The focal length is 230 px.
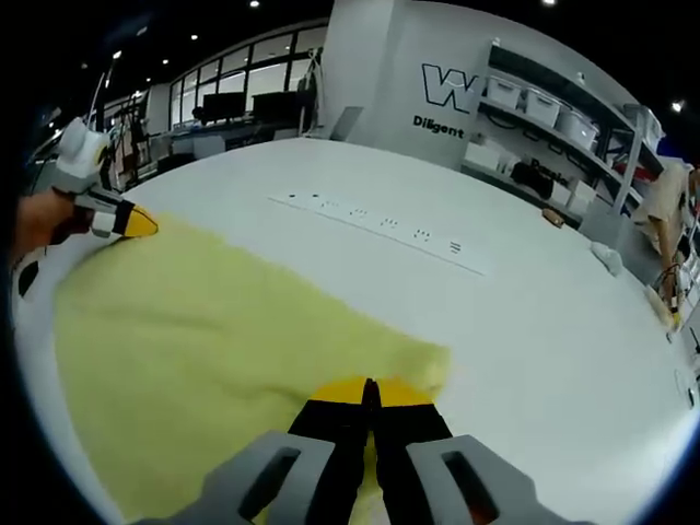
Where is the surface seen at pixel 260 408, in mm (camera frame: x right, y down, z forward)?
(-50, 66, 91)

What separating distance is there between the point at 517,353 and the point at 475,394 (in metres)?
0.06

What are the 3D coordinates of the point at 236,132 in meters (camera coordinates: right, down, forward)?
(-1.114, -1.249, 1.532)

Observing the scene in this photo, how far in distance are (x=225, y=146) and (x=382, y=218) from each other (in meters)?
2.01

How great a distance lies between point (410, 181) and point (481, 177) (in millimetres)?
1800

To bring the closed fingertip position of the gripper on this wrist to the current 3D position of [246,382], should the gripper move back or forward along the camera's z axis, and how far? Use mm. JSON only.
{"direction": "back", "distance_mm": 27}

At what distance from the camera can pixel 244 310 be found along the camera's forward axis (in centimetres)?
14.0

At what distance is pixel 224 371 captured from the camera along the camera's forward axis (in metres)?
0.10

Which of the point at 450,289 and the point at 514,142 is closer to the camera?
the point at 450,289

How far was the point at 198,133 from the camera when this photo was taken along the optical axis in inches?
58.03

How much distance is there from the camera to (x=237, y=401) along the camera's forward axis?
0.09 meters

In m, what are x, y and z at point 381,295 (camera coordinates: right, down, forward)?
(0.014, 0.017, 0.177)

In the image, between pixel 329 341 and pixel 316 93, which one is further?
pixel 316 93

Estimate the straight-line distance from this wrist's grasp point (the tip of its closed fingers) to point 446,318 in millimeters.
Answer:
69

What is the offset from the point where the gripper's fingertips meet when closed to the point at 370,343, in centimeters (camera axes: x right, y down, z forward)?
(-0.7, -1.3, 0.7)

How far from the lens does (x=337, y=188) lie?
35.2 cm

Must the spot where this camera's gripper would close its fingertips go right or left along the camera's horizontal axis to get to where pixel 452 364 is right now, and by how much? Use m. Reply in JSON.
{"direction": "right", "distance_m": 0.047}

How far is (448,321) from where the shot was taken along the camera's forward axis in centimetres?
16.6

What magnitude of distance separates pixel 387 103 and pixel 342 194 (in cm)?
231.2

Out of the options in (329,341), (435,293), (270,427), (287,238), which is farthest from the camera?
(287,238)

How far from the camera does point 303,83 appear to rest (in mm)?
1727

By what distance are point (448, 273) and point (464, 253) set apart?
0.181ft

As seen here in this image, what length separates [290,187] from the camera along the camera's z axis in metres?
0.34

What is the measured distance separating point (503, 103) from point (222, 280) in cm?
199.5

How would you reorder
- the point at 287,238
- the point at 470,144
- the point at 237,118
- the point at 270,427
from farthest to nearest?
the point at 237,118, the point at 470,144, the point at 287,238, the point at 270,427

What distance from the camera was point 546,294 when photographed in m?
0.21
